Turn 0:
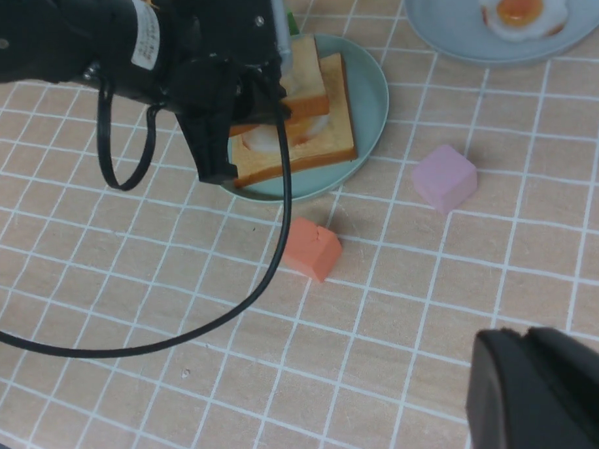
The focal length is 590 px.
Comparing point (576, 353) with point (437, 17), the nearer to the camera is point (576, 353).
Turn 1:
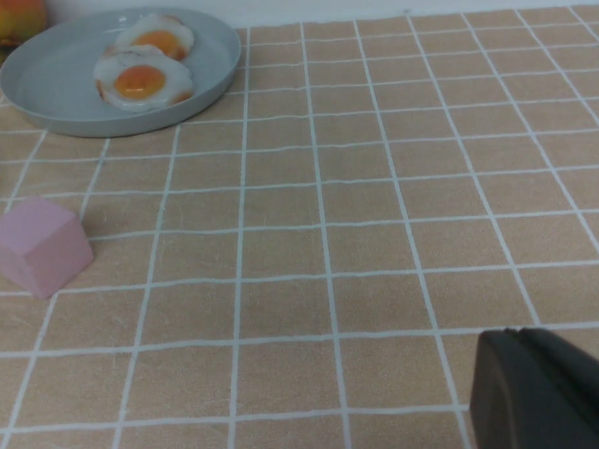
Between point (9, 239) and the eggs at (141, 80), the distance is 0.20 m.
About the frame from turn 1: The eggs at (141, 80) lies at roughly 0.45 m from the camera.
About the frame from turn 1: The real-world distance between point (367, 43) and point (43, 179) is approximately 0.29 m.
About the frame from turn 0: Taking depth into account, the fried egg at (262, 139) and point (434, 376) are 0.24 m apart.
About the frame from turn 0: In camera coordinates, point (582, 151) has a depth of 0.48 m.
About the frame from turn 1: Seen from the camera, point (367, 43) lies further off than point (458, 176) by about 0.14 m.
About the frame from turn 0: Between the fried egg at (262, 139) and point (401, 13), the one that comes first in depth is the fried egg at (262, 139).
